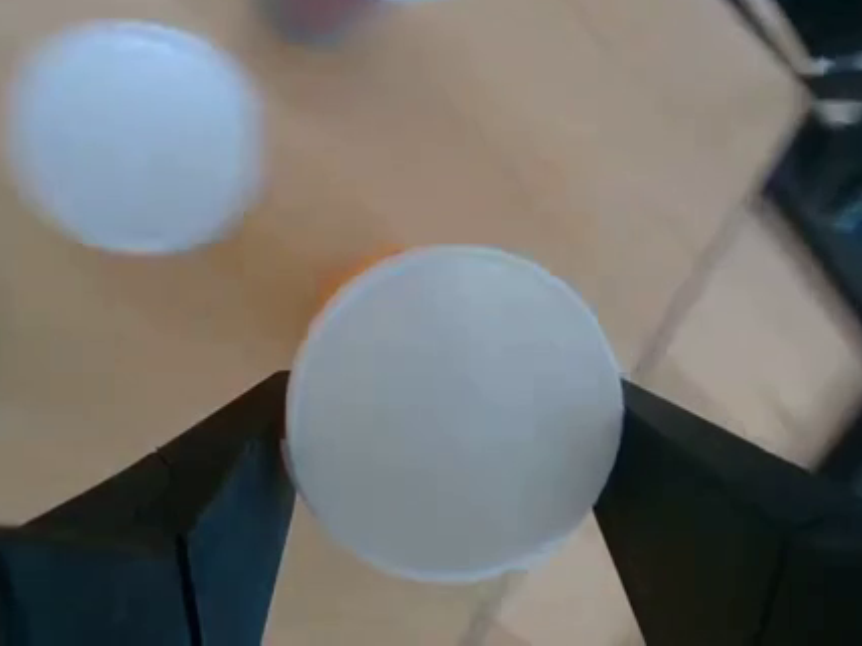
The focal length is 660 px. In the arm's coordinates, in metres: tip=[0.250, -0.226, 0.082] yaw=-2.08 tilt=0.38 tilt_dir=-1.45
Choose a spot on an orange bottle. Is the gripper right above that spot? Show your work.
Orange bottle: at (454, 413)
Going straight down, the gripper lands at: (441, 397)
Gap right in the image ~ -0.009 m
Gap up in the image ~ 0.005 m (as if seen from straight overhead; perspective puts the point's pixel below the landing spot)
Image right, in the arm's axes = (cos(yaw), sin(yaw)) = (cos(-2.08), sin(-2.08)) = (-0.487, -0.873)
Image up, in the arm's axes = (-sin(yaw), cos(yaw)) = (0.873, -0.487)
Move = gap right * image right + gap up * image up = -0.009 * (-0.487, -0.873) + 0.005 * (0.873, -0.487) = (0.009, 0.005) m
Goal = tip + move = (0.250, -0.226) + (0.009, 0.005) = (0.259, -0.221) m
Distance to move = sqrt(0.009**2 + 0.005**2) = 0.010 m
Lined up (within 0.02 m)? 0.010 < 0.02, so yes
